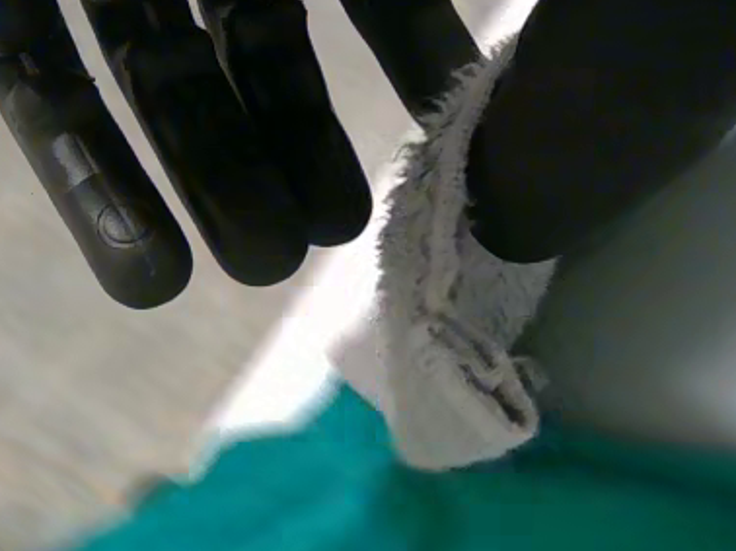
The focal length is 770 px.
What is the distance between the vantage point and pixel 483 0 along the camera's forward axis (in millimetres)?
635

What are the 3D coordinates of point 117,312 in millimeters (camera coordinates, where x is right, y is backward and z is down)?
(-191, -577, 28)

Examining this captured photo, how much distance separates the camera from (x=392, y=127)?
62.4 centimetres

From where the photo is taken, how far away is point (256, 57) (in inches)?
5.49

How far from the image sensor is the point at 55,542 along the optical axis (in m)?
0.589

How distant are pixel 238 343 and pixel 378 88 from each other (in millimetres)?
233

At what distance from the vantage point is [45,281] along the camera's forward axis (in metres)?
0.558

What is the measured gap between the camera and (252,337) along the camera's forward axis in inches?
24.04

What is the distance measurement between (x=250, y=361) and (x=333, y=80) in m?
0.233

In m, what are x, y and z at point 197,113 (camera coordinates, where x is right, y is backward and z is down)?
(-0.029, -0.130, -0.027)

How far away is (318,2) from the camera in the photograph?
598mm

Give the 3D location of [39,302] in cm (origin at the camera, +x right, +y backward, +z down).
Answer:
(-24.3, -55.9, 2.0)

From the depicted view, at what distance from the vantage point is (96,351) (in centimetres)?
57.7

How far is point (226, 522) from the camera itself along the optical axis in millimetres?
236
